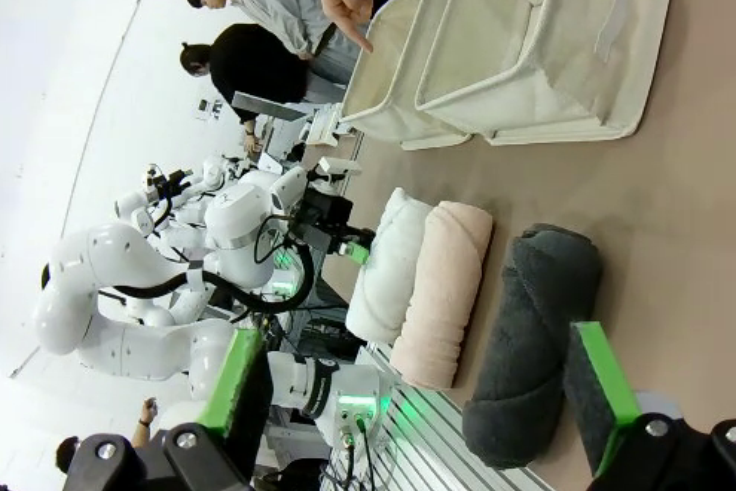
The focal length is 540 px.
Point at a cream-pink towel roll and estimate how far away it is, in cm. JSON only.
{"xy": [455, 238], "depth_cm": 60.1}
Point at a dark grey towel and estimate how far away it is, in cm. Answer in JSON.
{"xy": [552, 271], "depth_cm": 41.8}
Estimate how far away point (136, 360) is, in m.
0.876
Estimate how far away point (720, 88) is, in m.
0.385
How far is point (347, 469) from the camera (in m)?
1.050
